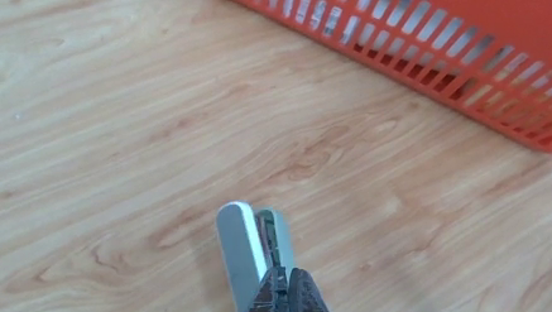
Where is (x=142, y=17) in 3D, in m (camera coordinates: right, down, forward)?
(-0.119, -0.123, 0.508)

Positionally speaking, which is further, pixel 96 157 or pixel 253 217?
pixel 96 157

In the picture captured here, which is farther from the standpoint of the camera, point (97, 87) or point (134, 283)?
point (97, 87)

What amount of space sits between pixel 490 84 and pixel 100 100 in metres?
0.337

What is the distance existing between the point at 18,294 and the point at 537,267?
1.420ft

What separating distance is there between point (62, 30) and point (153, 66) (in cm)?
8.0

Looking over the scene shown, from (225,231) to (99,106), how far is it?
0.152 metres

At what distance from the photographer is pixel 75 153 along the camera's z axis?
429mm

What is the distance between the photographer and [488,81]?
49.0 cm

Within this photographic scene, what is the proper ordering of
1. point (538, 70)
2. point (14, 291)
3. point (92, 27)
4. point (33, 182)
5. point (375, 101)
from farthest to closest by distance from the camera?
point (375, 101)
point (92, 27)
point (538, 70)
point (33, 182)
point (14, 291)

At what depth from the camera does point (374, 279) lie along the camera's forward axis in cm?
44.0

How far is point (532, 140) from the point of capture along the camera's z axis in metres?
0.532

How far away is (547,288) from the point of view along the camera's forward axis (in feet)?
1.566

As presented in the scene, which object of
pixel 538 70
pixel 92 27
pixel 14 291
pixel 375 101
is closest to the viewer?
pixel 14 291

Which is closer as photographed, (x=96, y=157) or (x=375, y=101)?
(x=96, y=157)

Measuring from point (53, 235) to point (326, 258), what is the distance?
0.681ft

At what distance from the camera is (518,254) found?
1.598 feet

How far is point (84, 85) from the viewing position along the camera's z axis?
0.459m

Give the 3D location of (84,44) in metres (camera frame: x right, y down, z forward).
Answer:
(-0.162, -0.093, 0.478)

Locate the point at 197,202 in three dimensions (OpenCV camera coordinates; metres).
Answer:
(-0.062, 0.038, 0.434)

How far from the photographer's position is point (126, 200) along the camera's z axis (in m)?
0.421

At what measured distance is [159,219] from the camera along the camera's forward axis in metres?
0.419

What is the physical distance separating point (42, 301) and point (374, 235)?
262mm
